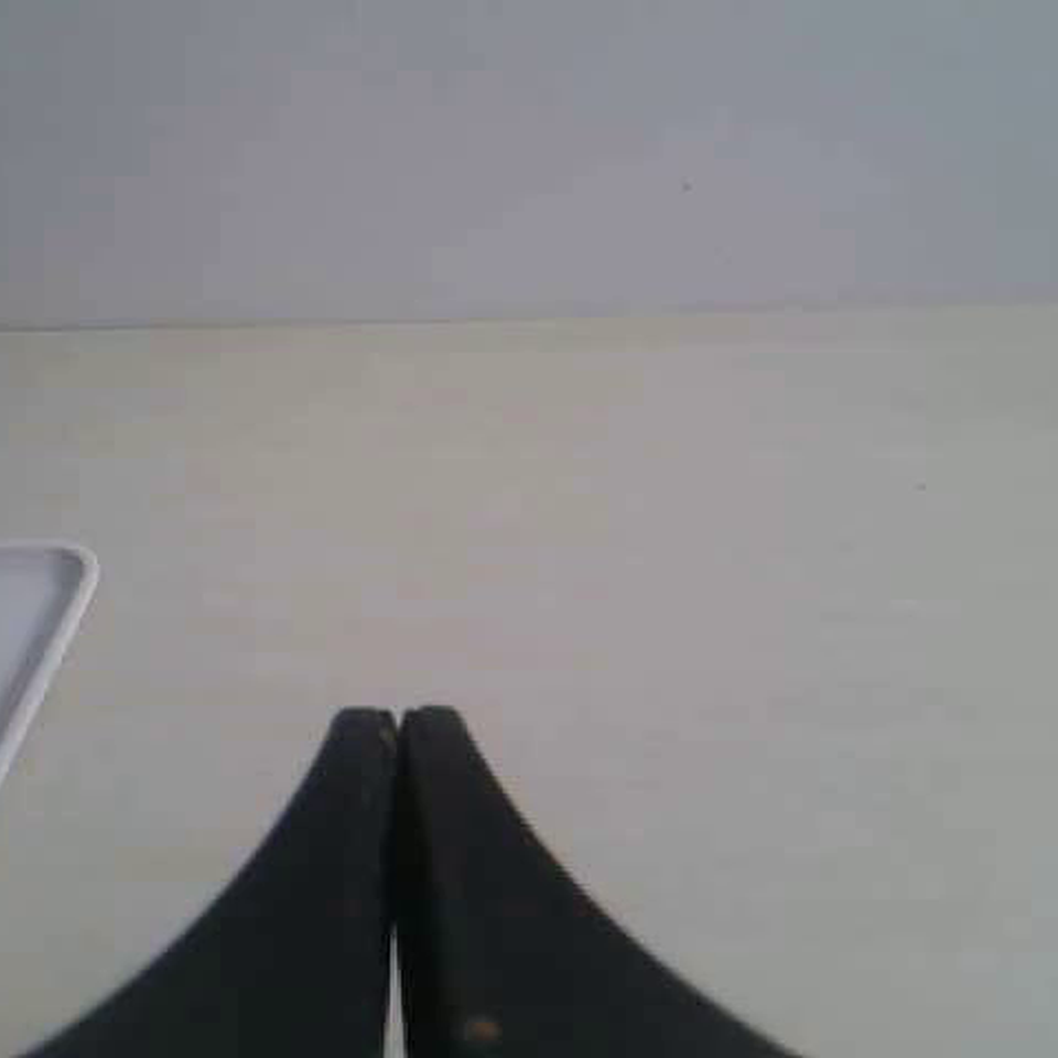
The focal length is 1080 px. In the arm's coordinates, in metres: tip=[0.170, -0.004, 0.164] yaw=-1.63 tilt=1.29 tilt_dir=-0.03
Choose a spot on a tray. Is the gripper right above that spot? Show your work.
Tray: pixel (23, 664)
Where the gripper would land: below the picture
Error right in the picture ≈ -0.163 m
Error up in the picture ≈ 0.225 m
Picture right, in the arm's axes = (cos(yaw), sin(yaw)) = (cos(-1.63), sin(-1.63)) = (-0.059, -0.998)
Picture up, in the arm's axes = (-sin(yaw), cos(yaw)) = (0.998, -0.059)
Move = error right × picture right + error up × picture up = -0.163 × (-0.059, -0.998) + 0.225 × (0.998, -0.059) = (0.234, 0.149) m
New position = tip + move = (0.170, -0.004) + (0.234, 0.149) = (0.404, 0.145) m
Length of the move = √(0.234² + 0.149²) = 0.277 m
Lined up (within 0.02 m)? 0.277 ≥ 0.02, so no
